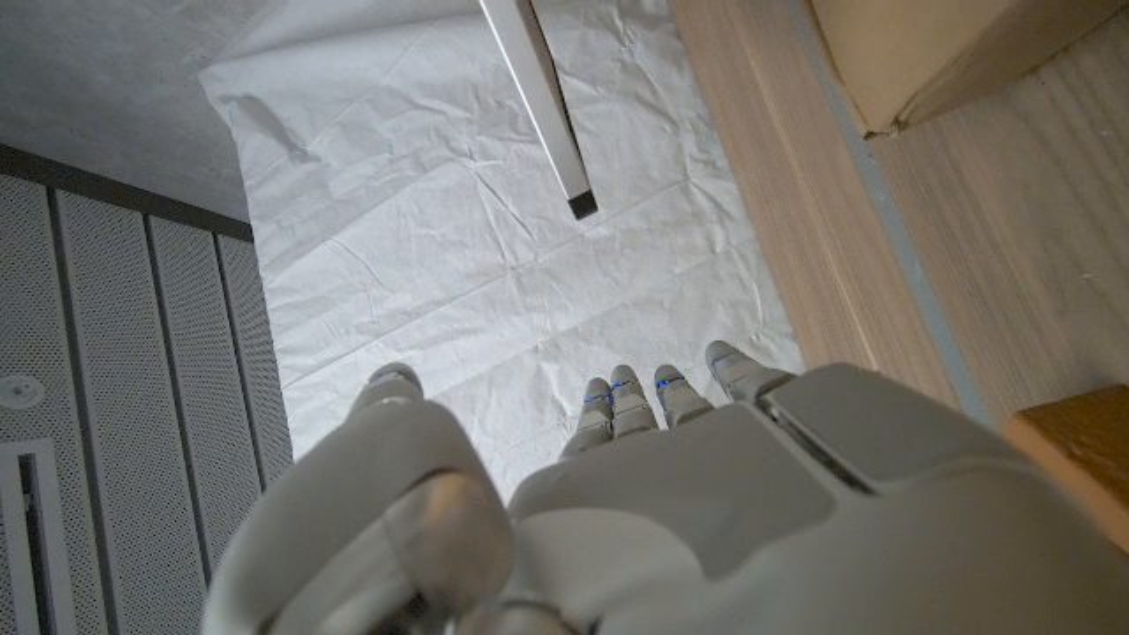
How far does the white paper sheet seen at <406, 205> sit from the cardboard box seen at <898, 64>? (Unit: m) 0.670 metres
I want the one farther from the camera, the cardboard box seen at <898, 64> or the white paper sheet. the white paper sheet
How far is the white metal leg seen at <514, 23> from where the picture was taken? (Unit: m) 0.140 metres
